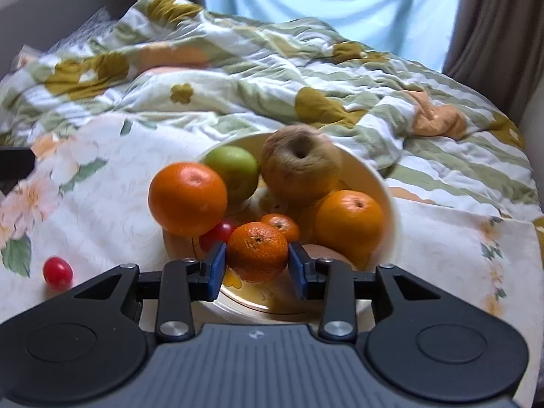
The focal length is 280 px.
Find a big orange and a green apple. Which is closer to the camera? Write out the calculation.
Big orange: at (187, 193), depth ≈ 18.4 cm
Green apple: at (235, 165), depth ≈ 23.2 cm
Depths: 18.4 < 23.2
Answer: big orange
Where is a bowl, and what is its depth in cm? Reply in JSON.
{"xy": [242, 301], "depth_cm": 19.1}
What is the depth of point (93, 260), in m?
0.221
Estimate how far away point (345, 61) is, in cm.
89.9
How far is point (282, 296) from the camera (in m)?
0.174
